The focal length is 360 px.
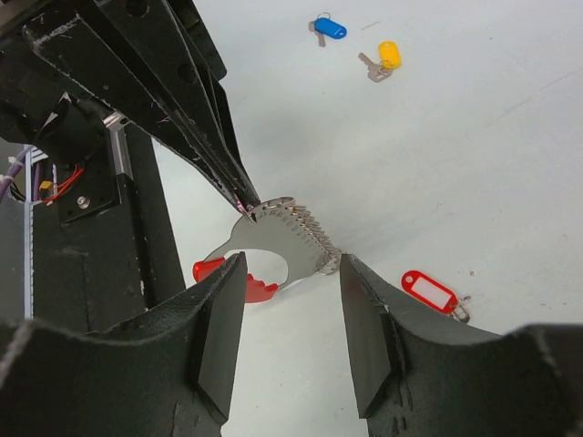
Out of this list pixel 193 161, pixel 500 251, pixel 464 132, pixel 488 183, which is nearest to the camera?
pixel 193 161

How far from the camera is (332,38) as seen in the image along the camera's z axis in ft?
1.49

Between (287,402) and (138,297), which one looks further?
(138,297)

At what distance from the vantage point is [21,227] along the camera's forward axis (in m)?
0.41

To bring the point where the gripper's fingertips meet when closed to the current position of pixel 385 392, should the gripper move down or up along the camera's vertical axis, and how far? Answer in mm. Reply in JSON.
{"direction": "down", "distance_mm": 20}

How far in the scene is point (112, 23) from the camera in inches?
5.09

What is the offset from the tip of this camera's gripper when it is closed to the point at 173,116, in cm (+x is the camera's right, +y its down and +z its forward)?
(-5.6, -6.6, 1.6)

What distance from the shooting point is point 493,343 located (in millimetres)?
40

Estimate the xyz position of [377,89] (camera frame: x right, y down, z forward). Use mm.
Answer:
(94, -150, 407)

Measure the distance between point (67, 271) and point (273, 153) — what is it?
0.25 metres

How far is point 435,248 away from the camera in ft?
1.05

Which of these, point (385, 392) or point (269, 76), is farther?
point (269, 76)

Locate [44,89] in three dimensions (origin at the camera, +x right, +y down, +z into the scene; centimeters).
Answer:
(-24.3, -12.7, 34.1)

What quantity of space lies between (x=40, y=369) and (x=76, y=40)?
0.441ft

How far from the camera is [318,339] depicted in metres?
0.30

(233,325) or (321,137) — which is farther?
(321,137)

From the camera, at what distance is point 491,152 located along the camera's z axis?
0.35 metres

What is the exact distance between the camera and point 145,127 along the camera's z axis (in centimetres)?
16.3

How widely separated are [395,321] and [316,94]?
0.38 metres

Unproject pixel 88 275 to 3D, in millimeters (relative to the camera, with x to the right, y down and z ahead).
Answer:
(-214, 57, 366)

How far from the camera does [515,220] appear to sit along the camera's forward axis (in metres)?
0.32

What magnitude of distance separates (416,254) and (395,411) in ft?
0.87

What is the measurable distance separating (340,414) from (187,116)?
246 mm

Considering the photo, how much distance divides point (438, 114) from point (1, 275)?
509mm

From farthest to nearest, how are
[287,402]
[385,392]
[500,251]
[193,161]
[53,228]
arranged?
[53,228] > [500,251] > [287,402] > [193,161] > [385,392]

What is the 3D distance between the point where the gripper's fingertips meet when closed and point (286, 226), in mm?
76

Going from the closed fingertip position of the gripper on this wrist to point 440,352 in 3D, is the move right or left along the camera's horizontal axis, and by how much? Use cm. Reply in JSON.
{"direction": "right", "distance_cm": 2.1}
